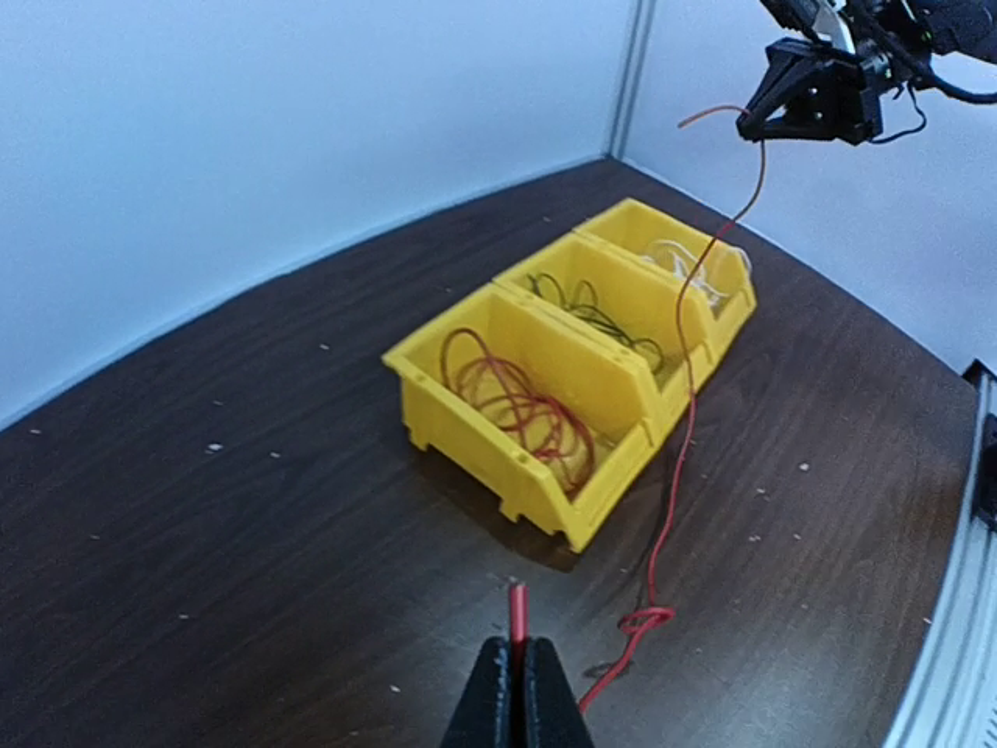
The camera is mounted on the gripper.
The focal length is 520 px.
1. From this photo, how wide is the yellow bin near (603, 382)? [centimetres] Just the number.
13.1
